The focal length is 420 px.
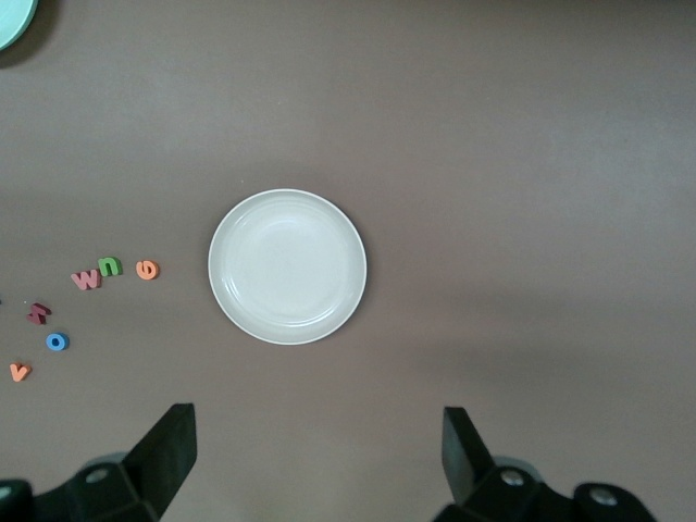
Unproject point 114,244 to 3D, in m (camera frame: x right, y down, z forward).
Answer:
(-0.311, -0.024, 0.551)

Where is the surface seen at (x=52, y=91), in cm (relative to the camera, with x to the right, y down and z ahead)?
(-37.0, -21.2, 51.7)

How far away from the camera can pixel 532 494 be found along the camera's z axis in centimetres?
9.9

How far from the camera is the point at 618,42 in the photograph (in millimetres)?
498

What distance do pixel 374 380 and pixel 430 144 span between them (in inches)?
12.63

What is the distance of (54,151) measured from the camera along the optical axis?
0.530m

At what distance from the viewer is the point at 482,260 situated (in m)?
0.547

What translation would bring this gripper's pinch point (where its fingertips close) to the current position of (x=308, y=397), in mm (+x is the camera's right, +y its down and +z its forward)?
(-48, 128, 422)

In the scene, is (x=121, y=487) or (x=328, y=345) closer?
(x=121, y=487)

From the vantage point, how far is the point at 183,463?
0.139 metres

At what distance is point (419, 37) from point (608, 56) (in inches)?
9.00

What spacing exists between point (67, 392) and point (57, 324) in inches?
3.94

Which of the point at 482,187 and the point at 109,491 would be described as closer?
the point at 109,491

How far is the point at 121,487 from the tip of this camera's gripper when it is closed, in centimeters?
7.6

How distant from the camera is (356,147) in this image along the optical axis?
1.718 feet

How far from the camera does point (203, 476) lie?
2.009 feet

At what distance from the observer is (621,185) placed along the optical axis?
0.527 m

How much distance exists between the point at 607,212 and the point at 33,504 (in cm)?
60.5

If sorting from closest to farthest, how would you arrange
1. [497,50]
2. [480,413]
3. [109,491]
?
[109,491]
[497,50]
[480,413]

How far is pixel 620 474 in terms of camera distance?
0.598 m

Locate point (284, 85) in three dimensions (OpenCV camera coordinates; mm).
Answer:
(-81, -216, 511)

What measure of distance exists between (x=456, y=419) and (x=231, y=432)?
0.542 m

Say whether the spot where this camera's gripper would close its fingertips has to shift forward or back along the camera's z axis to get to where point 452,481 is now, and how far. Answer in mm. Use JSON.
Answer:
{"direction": "back", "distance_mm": 31}

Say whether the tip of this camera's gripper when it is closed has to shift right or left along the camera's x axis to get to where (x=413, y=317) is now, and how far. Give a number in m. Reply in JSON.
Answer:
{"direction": "right", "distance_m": 0.095}

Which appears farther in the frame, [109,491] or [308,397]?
[308,397]

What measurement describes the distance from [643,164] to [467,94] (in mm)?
240

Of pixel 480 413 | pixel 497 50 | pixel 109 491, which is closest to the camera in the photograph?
pixel 109 491
